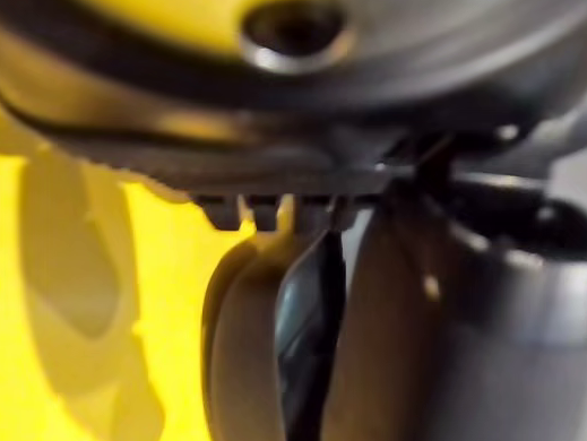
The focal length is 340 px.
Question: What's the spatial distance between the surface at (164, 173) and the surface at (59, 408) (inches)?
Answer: 3.4 in.

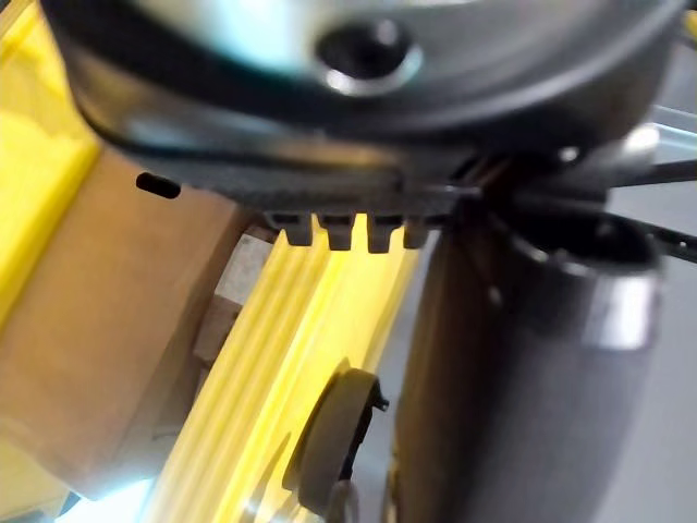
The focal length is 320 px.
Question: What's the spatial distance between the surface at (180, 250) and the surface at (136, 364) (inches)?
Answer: 6.5 in.

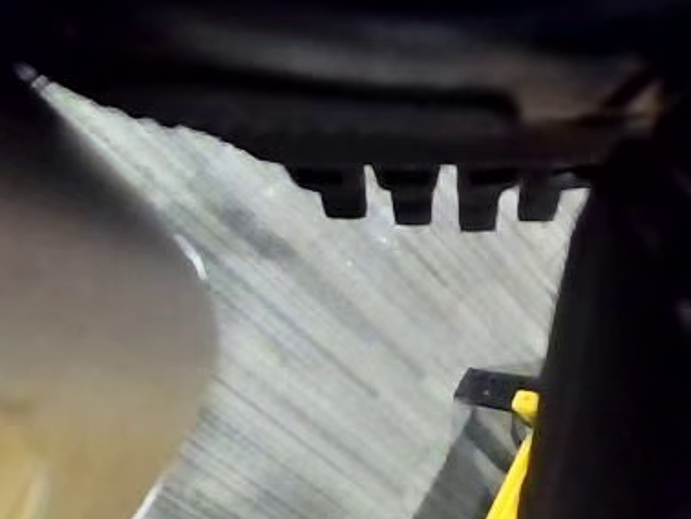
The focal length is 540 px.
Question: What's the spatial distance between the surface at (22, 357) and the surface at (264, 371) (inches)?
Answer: 25.0 in.

